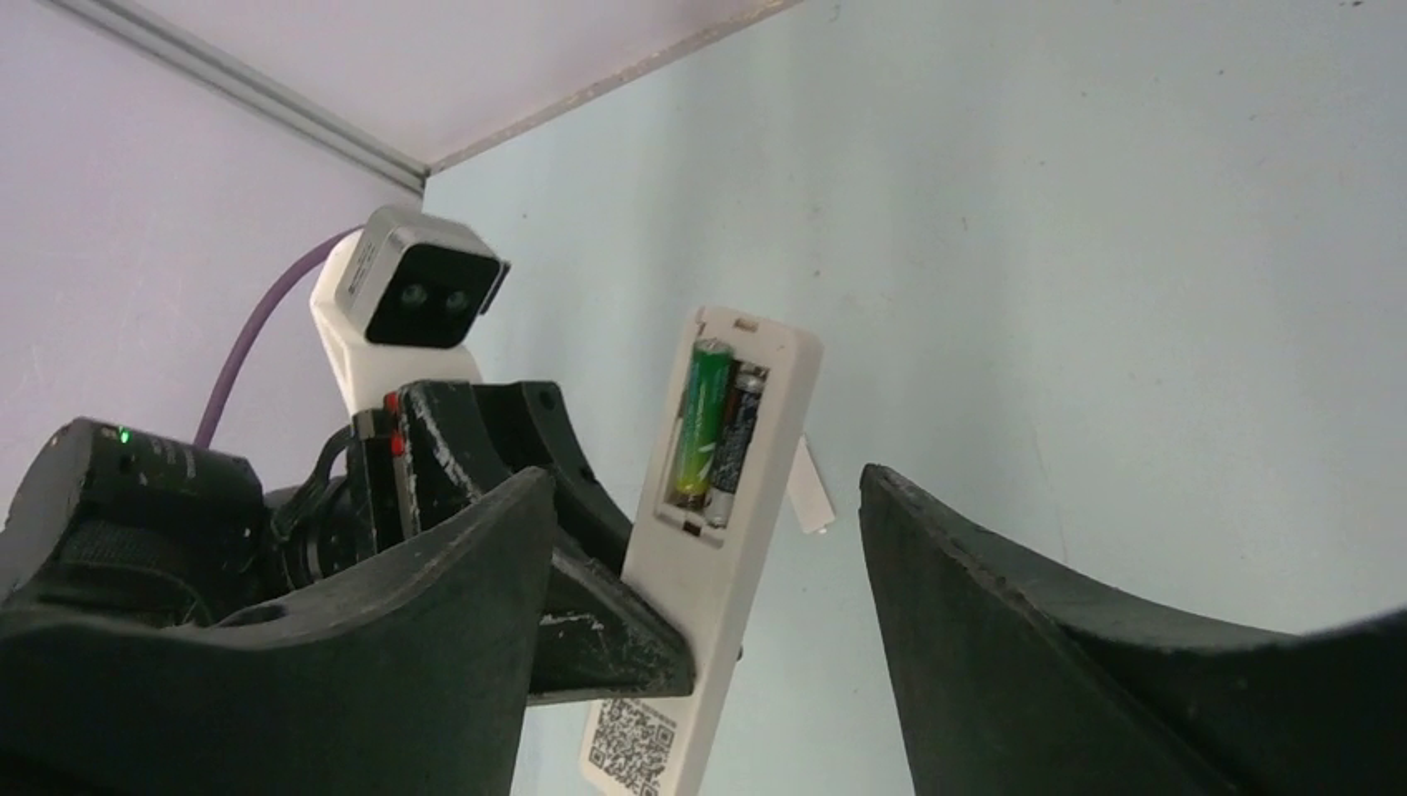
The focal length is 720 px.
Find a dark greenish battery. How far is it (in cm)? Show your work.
Position in the image: (710, 365)
Opposite edges: (682, 506), (716, 340)
Size in the image = sqrt((716 - 682)**2 + (506 - 340)**2) = 169 px
Physical size ~ 4.6 cm
Depth = focal length * physical size / size in the image = 720 * 4.6 / 169 = 19.6 cm
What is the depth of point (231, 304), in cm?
72.4
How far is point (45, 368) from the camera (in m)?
0.598
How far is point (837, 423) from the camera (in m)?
0.472
